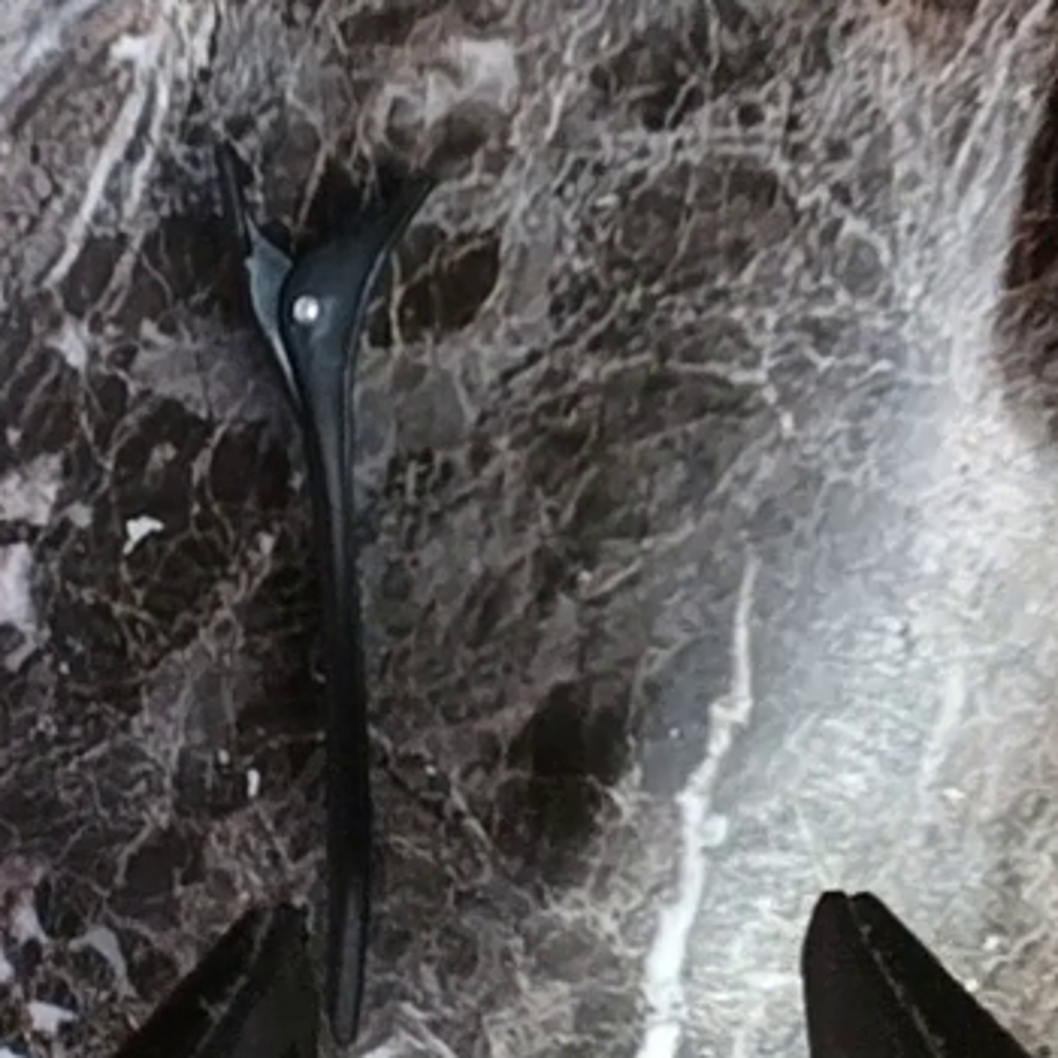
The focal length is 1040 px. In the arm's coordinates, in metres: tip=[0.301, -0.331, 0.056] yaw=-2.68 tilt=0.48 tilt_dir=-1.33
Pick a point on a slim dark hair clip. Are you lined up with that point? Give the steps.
Slim dark hair clip: at (340, 581)
Going straight down, the gripper lands at: (530, 830)
Gap right in the picture ≈ -0.023 m
Gap up in the picture ≈ 0.035 m
Picture right, in the arm's axes = (cos(yaw), sin(yaw)) = (cos(-2.68), sin(-2.68)) = (-0.895, -0.445)
Picture up, in the arm's axes = (-sin(yaw), cos(yaw)) = (0.445, -0.895)
Move = gap right × picture right + gap up × picture up = -0.023 × (-0.895, -0.445) + 0.035 × (0.445, -0.895) = (0.036, -0.021) m
New position = tip + move = (0.301, -0.331) + (0.036, -0.021) = (0.337, -0.352) m
Length of the move = √(0.036² + (-0.021)²) = 0.042 m
Lined up (within 0.02 m)? 0.042 ≥ 0.02, so no
